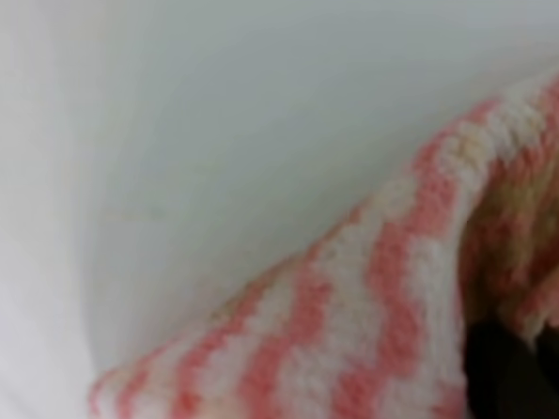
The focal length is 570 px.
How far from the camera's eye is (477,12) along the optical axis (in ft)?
0.53

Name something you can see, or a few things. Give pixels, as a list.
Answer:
- rag [362, 299]

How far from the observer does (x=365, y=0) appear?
6.38 inches

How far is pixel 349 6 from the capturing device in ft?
0.53

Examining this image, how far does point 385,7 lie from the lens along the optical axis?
0.531 ft

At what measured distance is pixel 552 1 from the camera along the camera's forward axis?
0.527 feet
